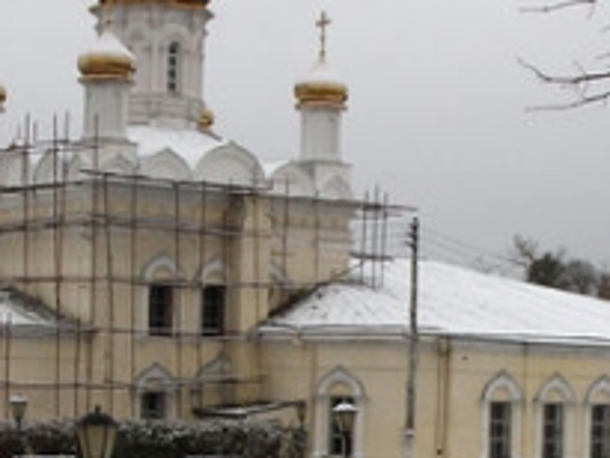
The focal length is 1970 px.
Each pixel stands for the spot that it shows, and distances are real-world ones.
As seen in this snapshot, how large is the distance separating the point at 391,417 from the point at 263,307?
5.75 meters

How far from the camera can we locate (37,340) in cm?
5282

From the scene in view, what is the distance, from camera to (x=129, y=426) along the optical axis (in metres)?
44.0

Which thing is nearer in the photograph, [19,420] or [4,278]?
[19,420]

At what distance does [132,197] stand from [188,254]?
8.42 feet

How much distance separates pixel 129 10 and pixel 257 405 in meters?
12.9

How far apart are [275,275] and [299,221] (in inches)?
71.6

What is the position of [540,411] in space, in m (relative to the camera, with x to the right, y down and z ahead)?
(6.53, 5.08, 54.41)

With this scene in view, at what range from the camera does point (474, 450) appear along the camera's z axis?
52898 millimetres

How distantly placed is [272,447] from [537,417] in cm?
1110

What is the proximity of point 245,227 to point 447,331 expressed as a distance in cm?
685

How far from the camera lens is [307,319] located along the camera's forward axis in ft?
180

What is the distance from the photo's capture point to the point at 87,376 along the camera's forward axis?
53.3m

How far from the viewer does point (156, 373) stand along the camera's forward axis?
178 ft

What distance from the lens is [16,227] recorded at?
55951 mm

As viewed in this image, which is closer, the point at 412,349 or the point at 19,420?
the point at 19,420

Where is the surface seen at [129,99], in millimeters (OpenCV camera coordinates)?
(-5119, -3776, 58537)

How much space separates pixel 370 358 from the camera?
5255 centimetres

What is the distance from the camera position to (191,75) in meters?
59.3

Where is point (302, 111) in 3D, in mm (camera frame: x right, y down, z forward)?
(-74, -3486, 59031)
